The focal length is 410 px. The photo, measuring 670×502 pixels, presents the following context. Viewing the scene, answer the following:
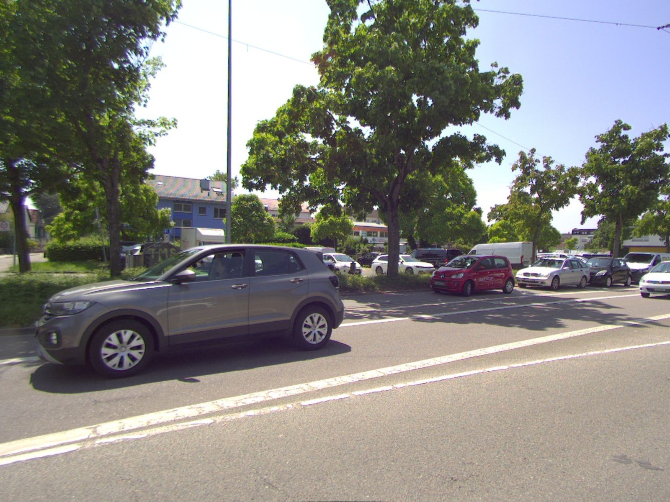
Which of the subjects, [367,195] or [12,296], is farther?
[367,195]

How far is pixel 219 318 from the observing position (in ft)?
18.0

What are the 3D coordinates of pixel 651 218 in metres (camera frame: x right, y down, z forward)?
(25.25, -2.49, 32.26)

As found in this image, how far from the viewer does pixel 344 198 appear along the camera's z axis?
18703 mm

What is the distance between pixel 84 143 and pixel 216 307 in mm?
7734

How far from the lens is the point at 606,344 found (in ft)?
21.4

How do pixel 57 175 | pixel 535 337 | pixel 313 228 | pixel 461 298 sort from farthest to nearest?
pixel 313 228
pixel 57 175
pixel 461 298
pixel 535 337

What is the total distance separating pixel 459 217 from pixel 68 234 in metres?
36.7

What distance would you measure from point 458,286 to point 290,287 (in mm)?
10303

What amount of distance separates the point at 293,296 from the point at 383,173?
9.42m

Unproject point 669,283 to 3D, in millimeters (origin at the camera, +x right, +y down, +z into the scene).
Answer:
(12485, 1157, 15050)

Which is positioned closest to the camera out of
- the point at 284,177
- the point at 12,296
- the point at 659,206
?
the point at 12,296

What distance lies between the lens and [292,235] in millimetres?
48494

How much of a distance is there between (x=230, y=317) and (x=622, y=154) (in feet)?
98.8

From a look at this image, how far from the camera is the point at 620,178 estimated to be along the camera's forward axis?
2664 centimetres

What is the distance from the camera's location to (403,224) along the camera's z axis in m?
46.9

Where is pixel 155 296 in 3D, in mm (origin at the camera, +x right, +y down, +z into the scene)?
(-2247, 555, 5223)

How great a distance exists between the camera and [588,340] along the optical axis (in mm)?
6792

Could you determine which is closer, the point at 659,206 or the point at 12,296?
the point at 12,296

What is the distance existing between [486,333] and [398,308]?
12.2 ft

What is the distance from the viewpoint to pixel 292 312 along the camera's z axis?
607 cm

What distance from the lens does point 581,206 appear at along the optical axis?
99.9 ft

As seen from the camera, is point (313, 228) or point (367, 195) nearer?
point (367, 195)
